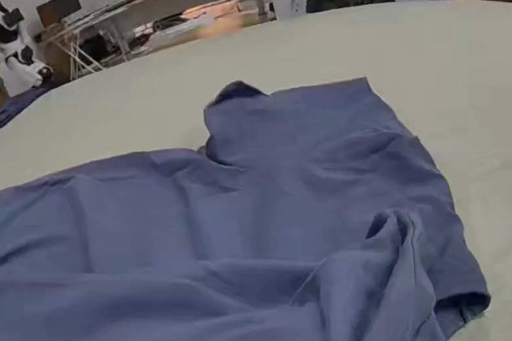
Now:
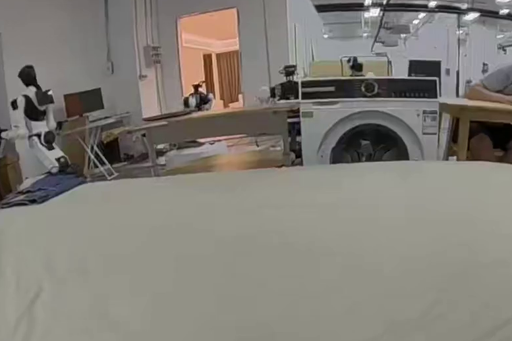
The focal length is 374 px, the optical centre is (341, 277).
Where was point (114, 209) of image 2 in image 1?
[62, 112]
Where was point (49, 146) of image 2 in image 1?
[29, 61]
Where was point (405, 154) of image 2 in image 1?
out of view
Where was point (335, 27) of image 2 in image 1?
out of view
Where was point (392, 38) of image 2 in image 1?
out of view
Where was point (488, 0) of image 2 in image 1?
out of view
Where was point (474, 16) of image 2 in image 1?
out of view
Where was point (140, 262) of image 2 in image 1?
[61, 165]
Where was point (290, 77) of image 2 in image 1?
out of view
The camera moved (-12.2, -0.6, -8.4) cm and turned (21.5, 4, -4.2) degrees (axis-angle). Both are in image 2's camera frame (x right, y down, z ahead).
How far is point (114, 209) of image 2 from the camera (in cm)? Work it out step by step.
Same point in image 1: (62, 112)
Lens distortion: too large to triangulate
Estimated depth ≈ 80.3 cm
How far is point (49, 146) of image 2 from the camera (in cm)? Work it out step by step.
Same point in image 1: (29, 61)
Lens distortion: too large to triangulate
Estimated depth ≈ 295.5 cm
